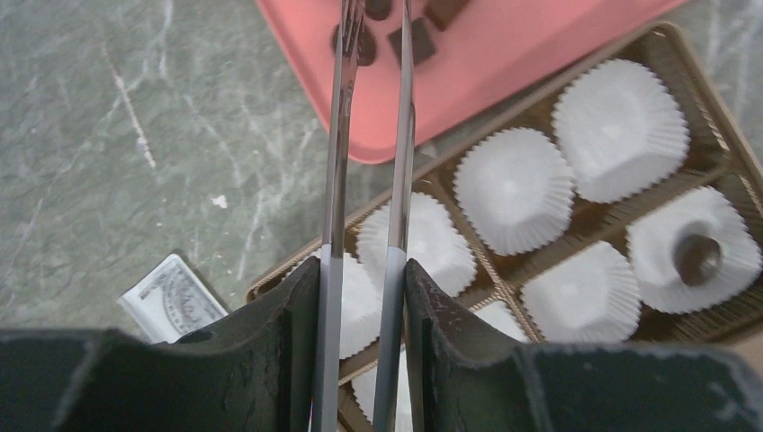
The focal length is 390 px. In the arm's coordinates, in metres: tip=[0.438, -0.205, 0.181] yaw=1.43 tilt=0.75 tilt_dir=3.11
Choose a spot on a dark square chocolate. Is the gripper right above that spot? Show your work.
Dark square chocolate: pixel (425, 47)
Spot straight below the gripper: (392, 214)
Offset right in the image ≈ 0.022 m
Offset up in the image ≈ 0.117 m
Image right, in the arm's axes = (cos(yaw), sin(yaw)) = (cos(1.43), sin(1.43)) = (0.140, 0.990)
Image up, in the arm's axes = (-sin(yaw), cos(yaw)) = (-0.990, 0.140)
Move = offset right * image right + offset up * image up = 0.022 * (0.140, 0.990) + 0.117 * (-0.990, 0.140) = (-0.113, 0.038) m
New position = tip + move = (0.438, -0.205) + (-0.113, 0.038) = (0.325, -0.167) m
Distance to move = sqrt((-0.113)^2 + 0.038^2) = 0.119 m
Lined up (within 0.02 m)? 0.119 >= 0.02, so no
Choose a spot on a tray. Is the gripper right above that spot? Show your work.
Tray: pixel (722, 166)
Spot straight below the gripper: (392, 214)
Offset right in the image ≈ 0.202 m
Offset up in the image ≈ 0.039 m
Image right, in the arm's axes = (cos(yaw), sin(yaw)) = (cos(1.43), sin(1.43)) = (0.140, 0.990)
Image up, in the arm's axes = (-sin(yaw), cos(yaw)) = (-0.990, 0.140)
Move = offset right * image right + offset up * image up = 0.202 * (0.140, 0.990) + 0.039 * (-0.990, 0.140) = (-0.010, 0.205) m
New position = tip + move = (0.438, -0.205) + (-0.010, 0.205) = (0.428, 0.000) m
Distance to move = sqrt((-0.010)^2 + 0.205^2) = 0.205 m
Lined up (within 0.02 m)? 0.205 >= 0.02, so no
